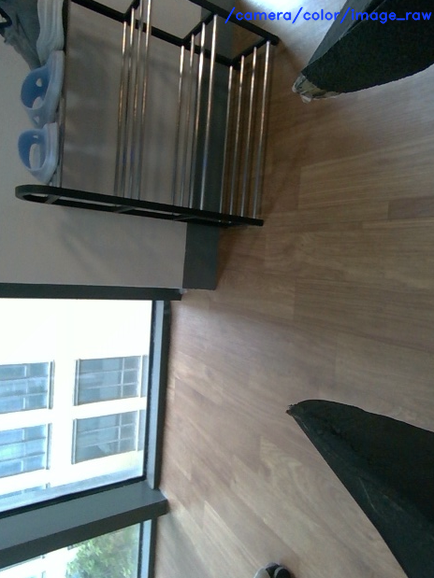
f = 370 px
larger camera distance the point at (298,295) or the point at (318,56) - The point at (298,295).
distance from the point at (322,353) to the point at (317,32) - 70.7 cm.
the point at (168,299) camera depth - 137.0 cm.
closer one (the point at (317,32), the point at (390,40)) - The point at (390,40).
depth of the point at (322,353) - 79.5 cm.
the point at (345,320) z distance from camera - 74.6 cm.
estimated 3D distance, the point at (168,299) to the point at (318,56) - 130.4 cm.
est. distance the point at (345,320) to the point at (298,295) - 14.3 cm.
